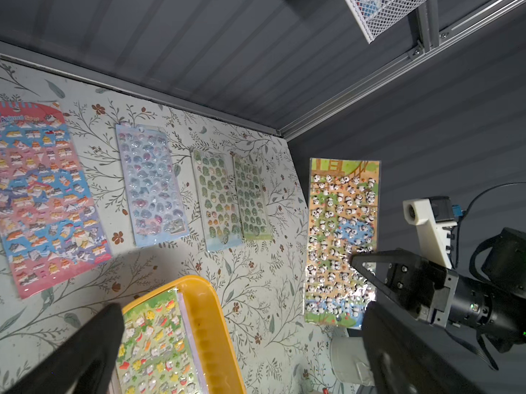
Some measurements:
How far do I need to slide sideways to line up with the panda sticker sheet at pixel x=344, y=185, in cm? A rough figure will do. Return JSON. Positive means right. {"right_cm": 14}
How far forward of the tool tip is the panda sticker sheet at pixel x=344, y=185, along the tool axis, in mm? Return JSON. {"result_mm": 236}
